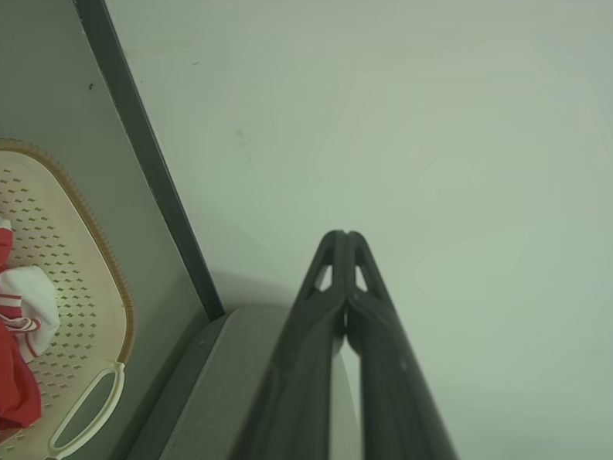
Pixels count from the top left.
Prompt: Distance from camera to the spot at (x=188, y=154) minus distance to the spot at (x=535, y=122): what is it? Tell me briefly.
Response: The spot at (x=188, y=154) sits 5.8 inches further back.

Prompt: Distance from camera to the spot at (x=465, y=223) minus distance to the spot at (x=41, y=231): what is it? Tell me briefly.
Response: The spot at (x=465, y=223) sits 5.6 inches further back.

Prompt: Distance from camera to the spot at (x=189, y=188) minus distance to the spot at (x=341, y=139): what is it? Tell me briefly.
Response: The spot at (x=189, y=188) sits 3.9 inches further back.

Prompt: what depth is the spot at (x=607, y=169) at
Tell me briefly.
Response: Estimated at 17.3 inches.

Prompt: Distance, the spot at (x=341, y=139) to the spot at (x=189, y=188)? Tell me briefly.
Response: It comes to 10.4 inches.

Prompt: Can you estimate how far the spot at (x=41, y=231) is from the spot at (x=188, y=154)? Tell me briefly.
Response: approx 9.7 inches

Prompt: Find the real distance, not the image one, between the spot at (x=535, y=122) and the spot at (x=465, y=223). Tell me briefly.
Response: Straight line: 6.4 inches.

